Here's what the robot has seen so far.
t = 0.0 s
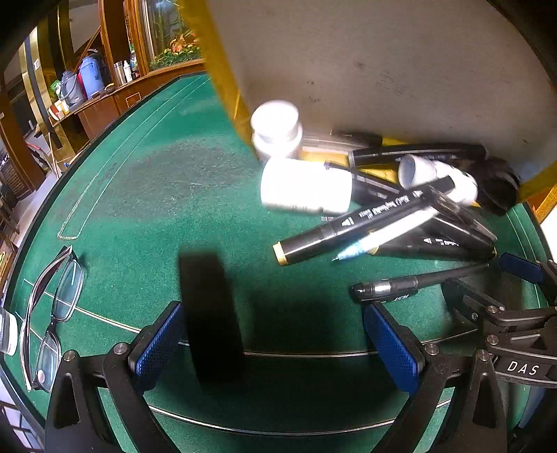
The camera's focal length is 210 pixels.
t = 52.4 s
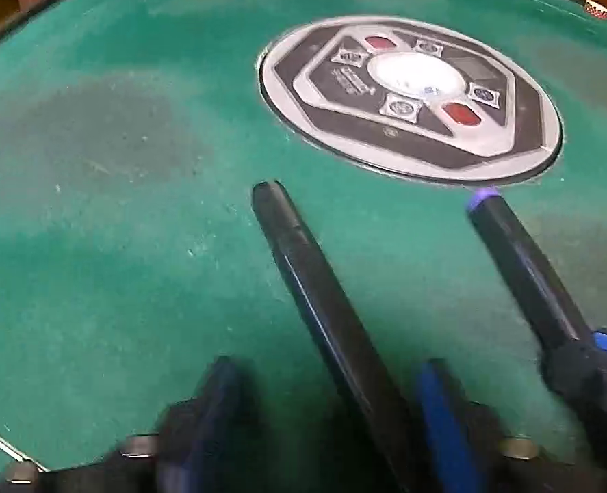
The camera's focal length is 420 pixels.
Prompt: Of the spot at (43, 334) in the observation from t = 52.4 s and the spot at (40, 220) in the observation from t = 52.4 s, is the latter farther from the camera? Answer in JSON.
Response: {"value": true}

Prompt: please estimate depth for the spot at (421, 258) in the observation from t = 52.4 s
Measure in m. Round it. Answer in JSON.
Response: {"value_m": 0.16}

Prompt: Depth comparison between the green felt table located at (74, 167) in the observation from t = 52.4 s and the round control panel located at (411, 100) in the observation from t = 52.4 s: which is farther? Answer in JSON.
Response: {"value": "round control panel"}

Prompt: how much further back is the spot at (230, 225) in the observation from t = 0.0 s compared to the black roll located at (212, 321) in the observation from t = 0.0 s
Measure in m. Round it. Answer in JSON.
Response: {"value_m": 0.04}

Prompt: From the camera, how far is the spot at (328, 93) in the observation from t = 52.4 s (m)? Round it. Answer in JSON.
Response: {"value_m": 0.22}

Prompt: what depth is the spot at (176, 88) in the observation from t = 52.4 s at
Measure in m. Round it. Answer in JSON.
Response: {"value_m": 0.23}

